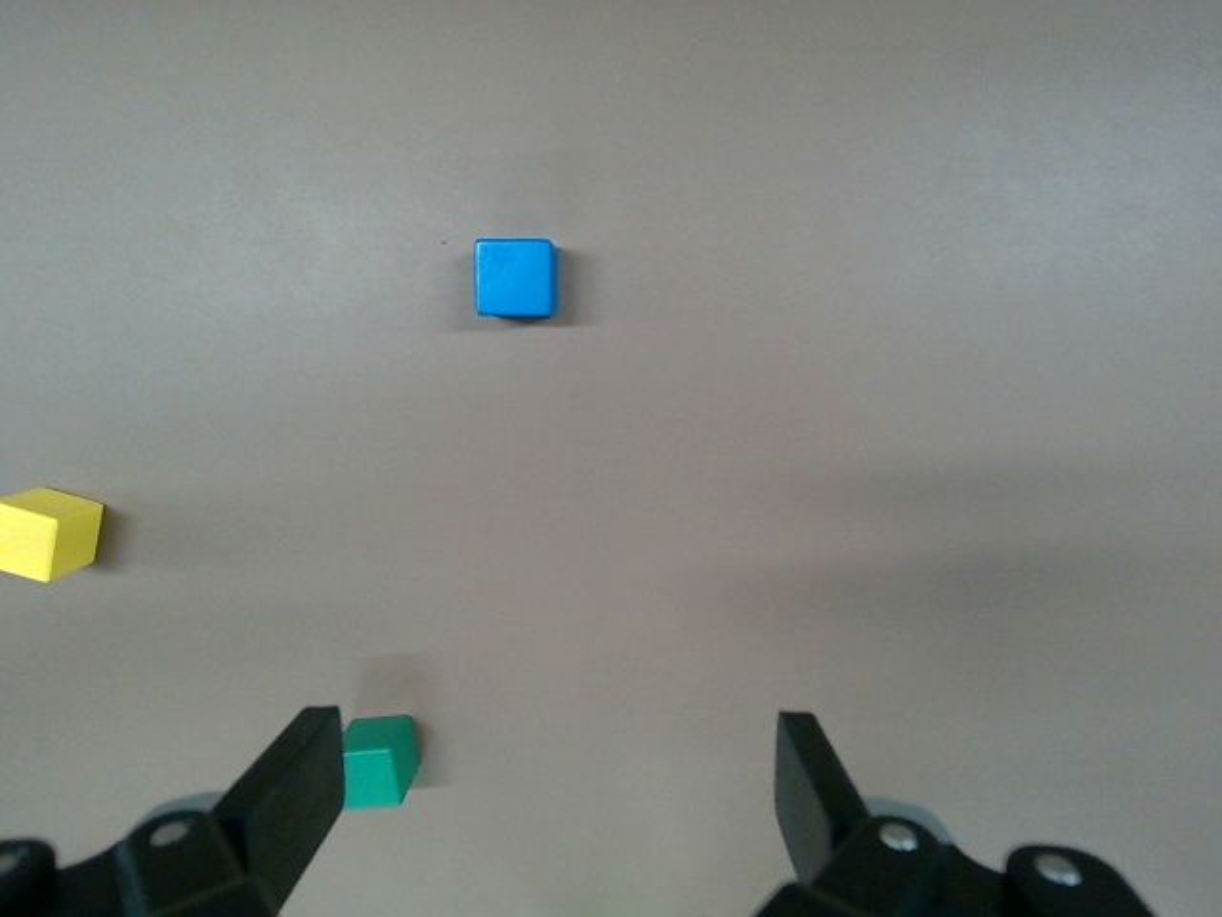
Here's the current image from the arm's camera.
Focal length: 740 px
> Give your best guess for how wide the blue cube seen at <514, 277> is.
5 cm
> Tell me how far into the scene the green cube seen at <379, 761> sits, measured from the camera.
55 cm
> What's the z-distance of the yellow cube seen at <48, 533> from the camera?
52 cm
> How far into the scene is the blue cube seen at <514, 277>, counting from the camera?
48 cm
